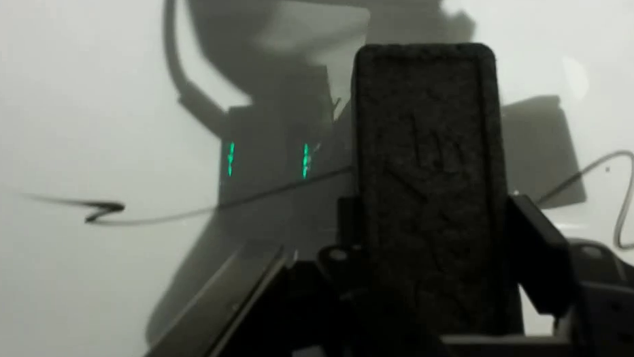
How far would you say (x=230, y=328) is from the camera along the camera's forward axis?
9.6 cm

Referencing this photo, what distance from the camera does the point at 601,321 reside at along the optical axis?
3.53 inches

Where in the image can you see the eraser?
(428, 116)

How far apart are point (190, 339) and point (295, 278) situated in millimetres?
33

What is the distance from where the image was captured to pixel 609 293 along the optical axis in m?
0.098

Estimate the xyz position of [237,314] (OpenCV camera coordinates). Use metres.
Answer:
(-0.016, 0.027, 0.100)

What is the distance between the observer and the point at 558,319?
124 mm

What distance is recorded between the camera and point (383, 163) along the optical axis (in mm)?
154

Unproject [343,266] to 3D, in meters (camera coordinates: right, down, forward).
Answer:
(0.006, 0.021, 0.117)

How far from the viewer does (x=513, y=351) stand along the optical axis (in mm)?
92

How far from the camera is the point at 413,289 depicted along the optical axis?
14.7cm

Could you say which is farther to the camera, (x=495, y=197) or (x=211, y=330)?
(x=495, y=197)

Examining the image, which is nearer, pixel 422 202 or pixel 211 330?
pixel 211 330

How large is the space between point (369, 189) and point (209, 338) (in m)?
0.074

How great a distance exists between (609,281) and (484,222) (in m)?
0.044

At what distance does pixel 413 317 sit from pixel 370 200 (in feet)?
0.205

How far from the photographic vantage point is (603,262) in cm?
11.7
